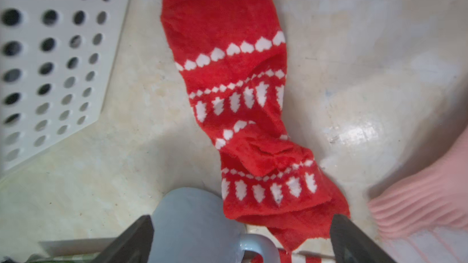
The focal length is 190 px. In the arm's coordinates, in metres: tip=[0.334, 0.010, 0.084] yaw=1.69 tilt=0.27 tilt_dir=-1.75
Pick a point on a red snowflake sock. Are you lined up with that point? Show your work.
Red snowflake sock: at (219, 15)
Spot straight below the gripper: (260, 161)
Error right in the picture ≈ -0.034 m
Error up in the picture ≈ 0.089 m
Picture right, in the arm's axes = (cos(yaw), sin(yaw)) = (cos(1.69), sin(1.69)) = (-0.119, 0.993)
Picture up, in the arm's axes = (-sin(yaw), cos(yaw)) = (-0.993, -0.119)
Move = error right × picture right + error up × picture up = -0.034 × (-0.119, 0.993) + 0.089 × (-0.993, -0.119) = (-0.084, -0.044) m
Goal = tip + move = (0.334, 0.010) + (-0.084, -0.044) = (0.250, -0.034) m
Distance to move = √((-0.084)² + (-0.044)²) = 0.095 m
Lined up (within 0.02 m)? 0.095 ≥ 0.02, so no
